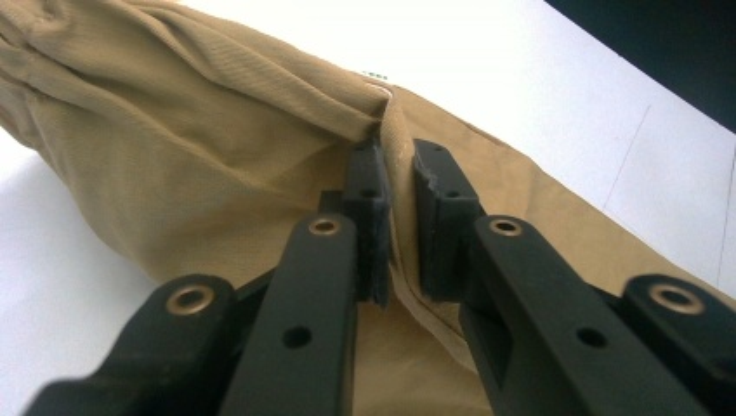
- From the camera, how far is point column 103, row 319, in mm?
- around 141 mm
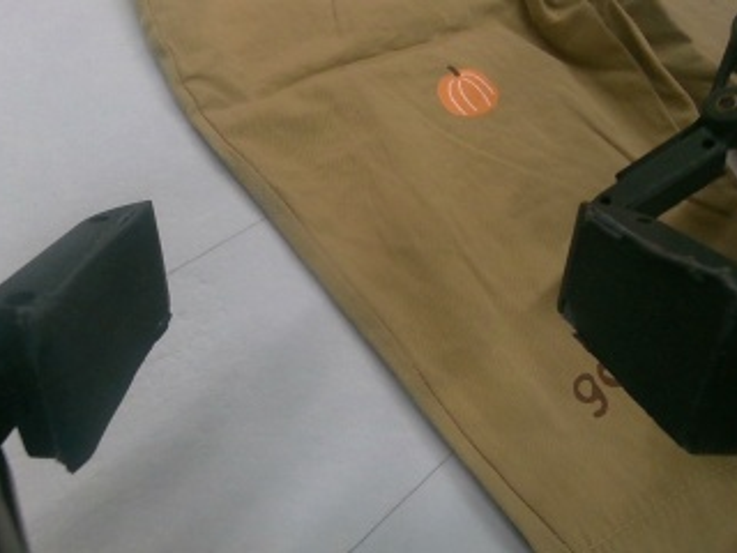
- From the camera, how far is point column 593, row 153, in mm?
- around 208 mm
